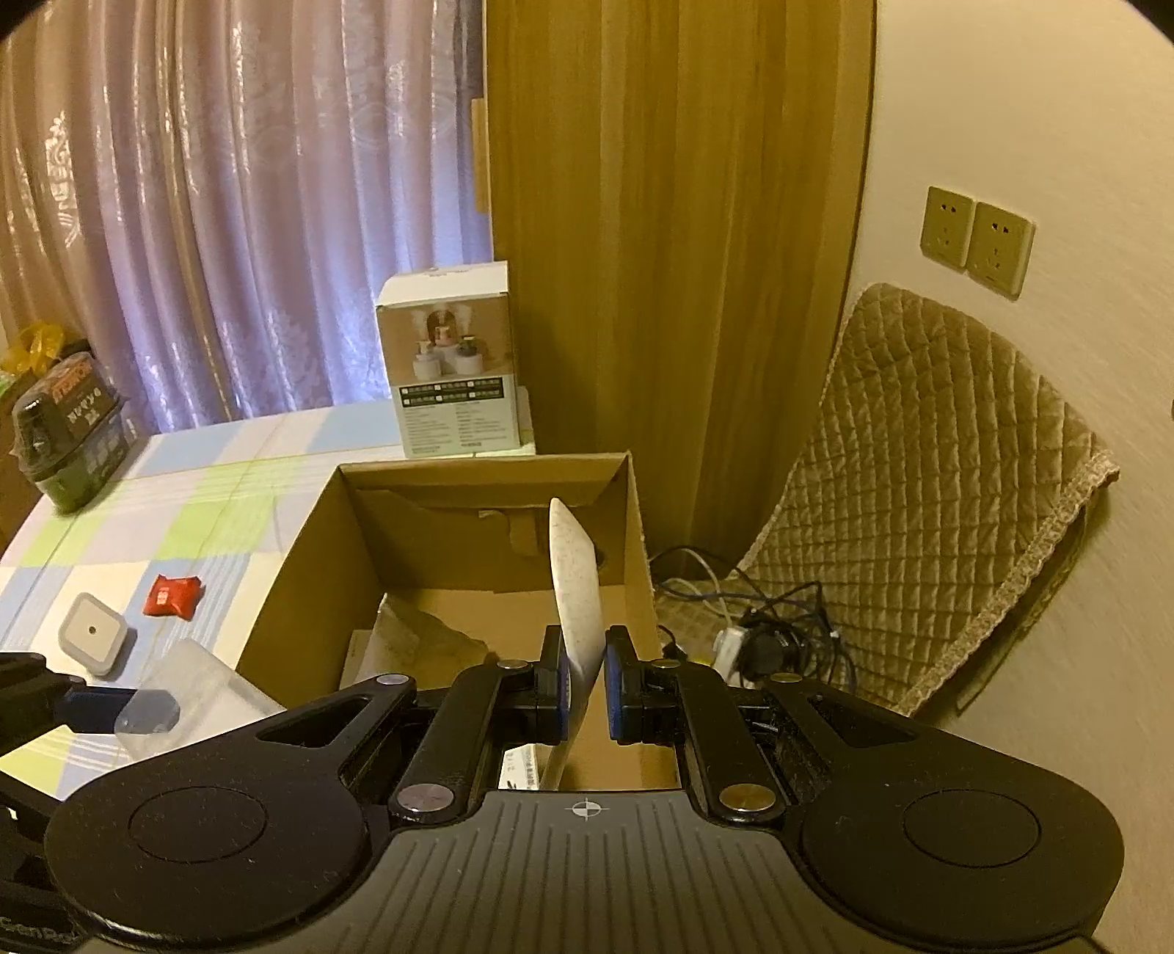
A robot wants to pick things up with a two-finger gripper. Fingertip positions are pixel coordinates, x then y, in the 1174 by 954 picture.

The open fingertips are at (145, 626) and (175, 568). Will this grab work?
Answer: Yes

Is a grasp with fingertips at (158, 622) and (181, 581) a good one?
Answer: Yes

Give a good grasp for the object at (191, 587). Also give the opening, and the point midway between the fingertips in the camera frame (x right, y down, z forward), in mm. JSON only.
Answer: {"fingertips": [[148, 631], [183, 573]], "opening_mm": 78, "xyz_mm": [-409, 90, 423]}

